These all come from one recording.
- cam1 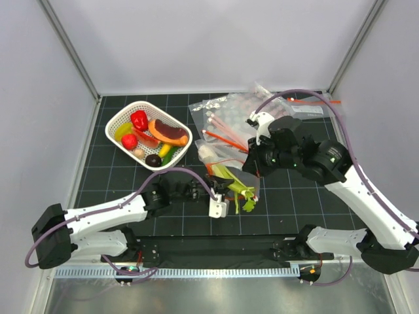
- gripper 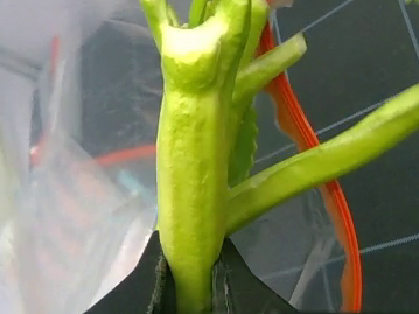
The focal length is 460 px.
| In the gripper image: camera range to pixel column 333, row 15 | 0.40 meters |
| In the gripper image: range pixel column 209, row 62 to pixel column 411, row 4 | 0.31 meters |
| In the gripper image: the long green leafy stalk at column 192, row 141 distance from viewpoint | 0.10 meters |
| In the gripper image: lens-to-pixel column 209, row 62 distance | 0.09 meters |
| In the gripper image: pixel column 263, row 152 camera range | 0.41 meters |
